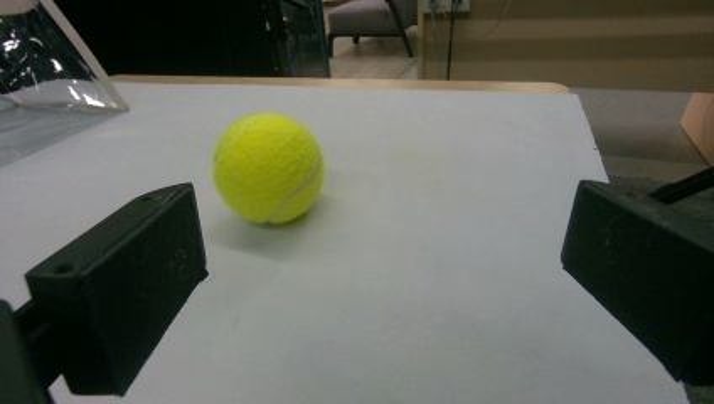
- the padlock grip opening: No padlock in view.
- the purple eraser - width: No purple eraser visible.
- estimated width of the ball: 6 cm.
